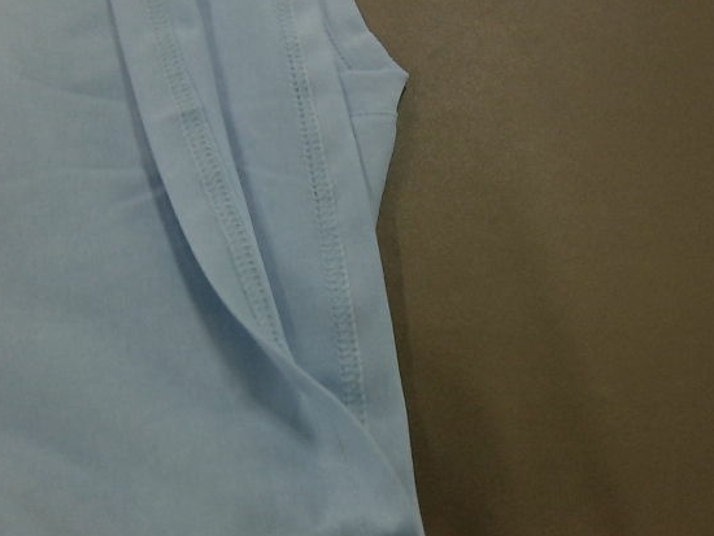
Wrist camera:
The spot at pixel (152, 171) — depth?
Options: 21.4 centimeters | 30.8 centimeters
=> 21.4 centimeters
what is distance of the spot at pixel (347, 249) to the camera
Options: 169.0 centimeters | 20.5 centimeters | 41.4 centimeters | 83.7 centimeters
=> 20.5 centimeters
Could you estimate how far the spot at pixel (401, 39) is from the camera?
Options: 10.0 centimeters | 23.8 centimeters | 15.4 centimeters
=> 23.8 centimeters
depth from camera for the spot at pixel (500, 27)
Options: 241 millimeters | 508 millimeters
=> 241 millimeters
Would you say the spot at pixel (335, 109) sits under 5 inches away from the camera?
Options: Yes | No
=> No
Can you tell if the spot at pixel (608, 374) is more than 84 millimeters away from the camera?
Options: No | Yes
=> Yes
